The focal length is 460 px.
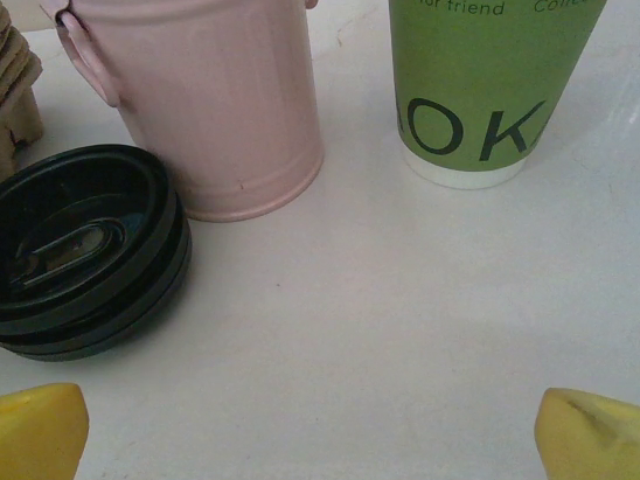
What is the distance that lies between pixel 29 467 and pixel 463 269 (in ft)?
0.52

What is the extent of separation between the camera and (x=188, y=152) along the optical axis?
0.19 m

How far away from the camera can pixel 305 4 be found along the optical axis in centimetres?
20.1

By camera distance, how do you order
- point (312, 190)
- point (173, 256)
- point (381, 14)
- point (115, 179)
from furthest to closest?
1. point (381, 14)
2. point (312, 190)
3. point (115, 179)
4. point (173, 256)

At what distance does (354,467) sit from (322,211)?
11.2cm

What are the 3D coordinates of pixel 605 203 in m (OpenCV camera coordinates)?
(0.125, -0.016, 0.204)

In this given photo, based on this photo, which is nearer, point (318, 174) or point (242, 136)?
point (242, 136)

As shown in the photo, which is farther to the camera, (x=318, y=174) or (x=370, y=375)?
(x=318, y=174)

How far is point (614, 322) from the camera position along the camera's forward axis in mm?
168

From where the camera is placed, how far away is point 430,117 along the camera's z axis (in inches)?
7.58

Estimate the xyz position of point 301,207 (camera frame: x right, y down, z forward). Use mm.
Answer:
(-9, -16, 219)

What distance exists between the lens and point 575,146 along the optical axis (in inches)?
9.04

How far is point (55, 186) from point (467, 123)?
0.18m

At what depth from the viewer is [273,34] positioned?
0.548ft

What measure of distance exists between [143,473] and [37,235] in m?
0.11

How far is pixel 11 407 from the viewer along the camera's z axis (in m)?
0.08

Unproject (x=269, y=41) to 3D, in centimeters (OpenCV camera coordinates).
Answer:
(-1.9, -7.2, 16.6)

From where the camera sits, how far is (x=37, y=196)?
0.19 m

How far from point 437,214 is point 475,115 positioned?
0.154 ft

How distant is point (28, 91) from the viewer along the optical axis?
26.2 cm

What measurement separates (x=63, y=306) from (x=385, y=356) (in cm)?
11.1

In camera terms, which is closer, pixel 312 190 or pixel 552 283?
pixel 552 283

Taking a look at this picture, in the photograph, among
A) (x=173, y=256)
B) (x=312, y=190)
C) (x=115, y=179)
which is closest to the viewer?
(x=173, y=256)
